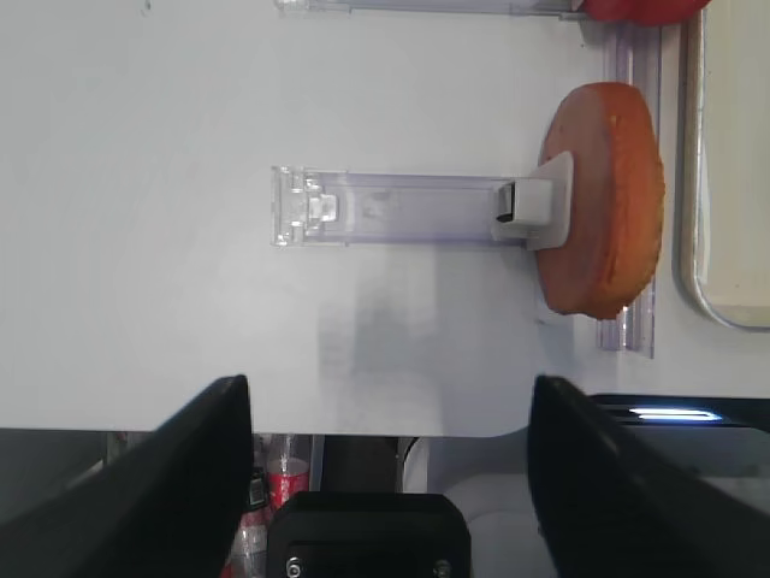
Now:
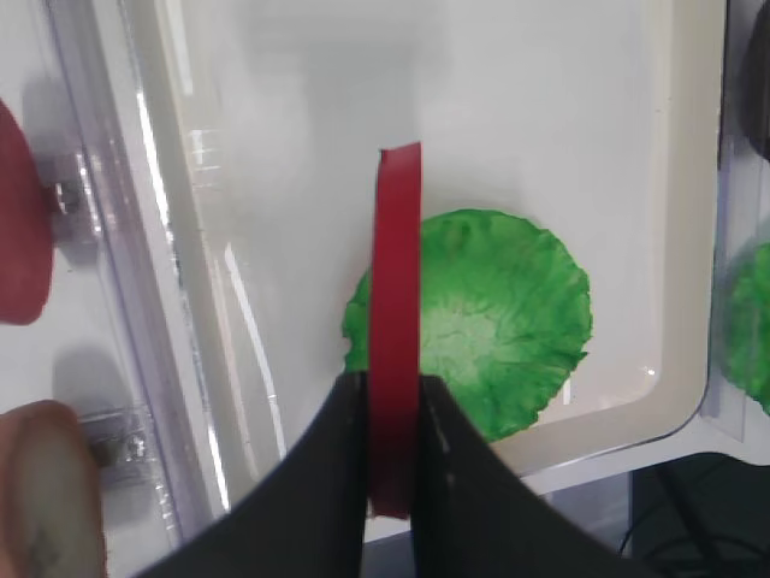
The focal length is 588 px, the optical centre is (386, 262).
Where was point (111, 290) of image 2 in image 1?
[612, 67]
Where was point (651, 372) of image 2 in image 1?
out of view
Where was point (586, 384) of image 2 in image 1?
out of view
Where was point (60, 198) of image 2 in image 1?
out of view
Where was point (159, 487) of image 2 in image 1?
hidden
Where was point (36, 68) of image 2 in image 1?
out of view
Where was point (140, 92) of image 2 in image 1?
out of view
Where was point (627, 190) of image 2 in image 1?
out of view
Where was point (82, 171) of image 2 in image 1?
out of view
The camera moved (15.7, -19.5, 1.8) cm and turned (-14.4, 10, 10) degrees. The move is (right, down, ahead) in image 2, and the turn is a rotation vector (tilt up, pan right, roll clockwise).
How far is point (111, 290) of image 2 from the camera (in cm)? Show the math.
Match in image 1: (612, 67)
Lens distortion: small
Without the rotation = (612, 67) rotated by (14.4, -10, -10) degrees = (469, -133)
Parallax in y = -133 - 290 = -423 px
Pixels from centre = -133 - 262 = -395 px
Depth = (focal length * move down - pixels from centre * move ahead) / parallax = (588 * (-19.5) - (-395) * 1.8) / (-423) = (-11466 - (-711)) / (-423) = -10755 / (-423) = 25.4 cm
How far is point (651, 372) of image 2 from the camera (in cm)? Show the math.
Match in image 1: out of view, so can't triangulate
Depth ~ 33.5 cm
